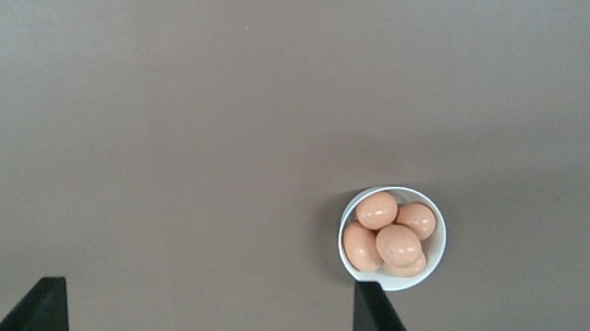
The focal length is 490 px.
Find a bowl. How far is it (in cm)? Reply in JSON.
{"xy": [433, 244], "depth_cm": 54.0}
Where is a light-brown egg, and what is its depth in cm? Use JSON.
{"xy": [416, 217], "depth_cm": 53.1}
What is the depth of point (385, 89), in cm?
55.9
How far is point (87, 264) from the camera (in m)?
0.58
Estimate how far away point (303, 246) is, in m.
0.58
